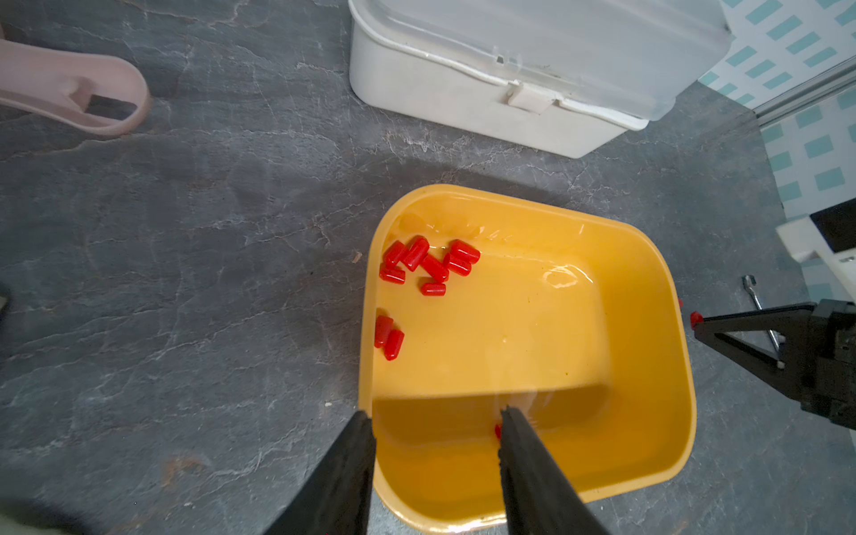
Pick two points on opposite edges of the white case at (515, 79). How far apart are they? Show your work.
Real size ≈ 25.8 cm
Edges: (349, 79), (697, 79)
Size in the image = 697 − 349 = 348 px
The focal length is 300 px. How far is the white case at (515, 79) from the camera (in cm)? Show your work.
Distance from the camera = focal length × real size / size in the image = 300 × 25.8 / 348 = 22.2 cm
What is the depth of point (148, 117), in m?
0.181
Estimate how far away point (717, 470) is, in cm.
30.6
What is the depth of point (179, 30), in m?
0.198
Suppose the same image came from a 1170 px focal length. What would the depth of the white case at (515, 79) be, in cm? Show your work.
Distance from the camera = focal length × real size / size in the image = 1170 × 25.8 / 348 = 86.7 cm
